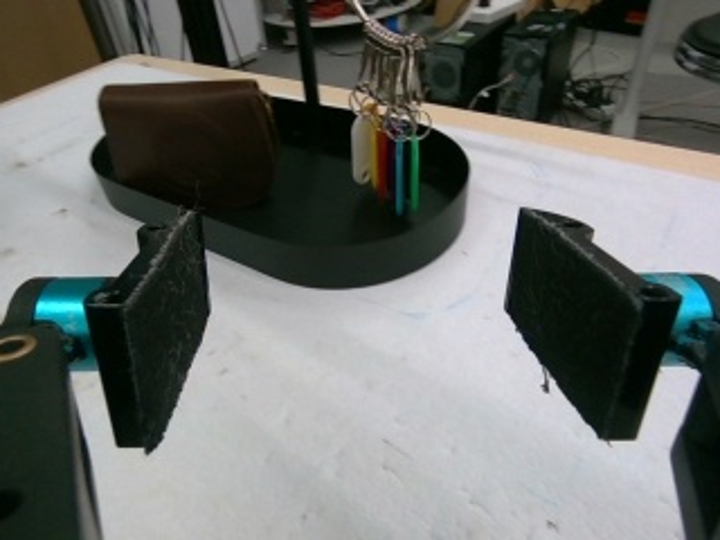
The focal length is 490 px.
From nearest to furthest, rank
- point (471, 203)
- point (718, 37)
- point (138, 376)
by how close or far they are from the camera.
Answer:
point (138, 376), point (471, 203), point (718, 37)

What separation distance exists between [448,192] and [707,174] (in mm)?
163

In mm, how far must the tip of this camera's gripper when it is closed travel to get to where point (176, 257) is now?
42

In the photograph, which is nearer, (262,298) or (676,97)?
(262,298)

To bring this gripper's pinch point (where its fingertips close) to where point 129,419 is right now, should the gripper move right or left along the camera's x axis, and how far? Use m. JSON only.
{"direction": "left", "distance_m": 0.036}

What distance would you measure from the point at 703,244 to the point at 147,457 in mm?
299

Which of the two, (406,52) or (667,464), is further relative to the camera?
(406,52)

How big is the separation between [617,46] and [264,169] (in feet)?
8.458

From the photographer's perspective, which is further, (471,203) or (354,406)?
(471,203)

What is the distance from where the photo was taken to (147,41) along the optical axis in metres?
1.201

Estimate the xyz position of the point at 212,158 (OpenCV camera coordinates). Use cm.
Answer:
(-9.5, -7.1, 30.6)

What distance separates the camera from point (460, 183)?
31.4 cm

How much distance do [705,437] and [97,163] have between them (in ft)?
1.304

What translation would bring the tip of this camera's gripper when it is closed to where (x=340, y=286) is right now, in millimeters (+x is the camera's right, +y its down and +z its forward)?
(-10, 3, 154)

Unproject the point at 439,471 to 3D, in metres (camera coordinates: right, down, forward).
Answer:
(0.030, 0.076, 0.188)

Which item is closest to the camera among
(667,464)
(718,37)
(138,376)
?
(138,376)

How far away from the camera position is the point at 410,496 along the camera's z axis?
0.596ft

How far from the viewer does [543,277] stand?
0.098 metres

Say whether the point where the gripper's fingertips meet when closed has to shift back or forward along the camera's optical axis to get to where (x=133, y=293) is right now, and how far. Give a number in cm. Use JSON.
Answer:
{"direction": "back", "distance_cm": 4.1}

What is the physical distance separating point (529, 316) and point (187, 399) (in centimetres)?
16.9

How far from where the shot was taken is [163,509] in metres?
0.181

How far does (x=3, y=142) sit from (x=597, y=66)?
91.71 inches

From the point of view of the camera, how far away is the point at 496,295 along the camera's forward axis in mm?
258

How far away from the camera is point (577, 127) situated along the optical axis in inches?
69.39

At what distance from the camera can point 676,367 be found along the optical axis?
219mm

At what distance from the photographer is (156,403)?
79 millimetres

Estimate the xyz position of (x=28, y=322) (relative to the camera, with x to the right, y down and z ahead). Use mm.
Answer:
(-55, 9, 77)
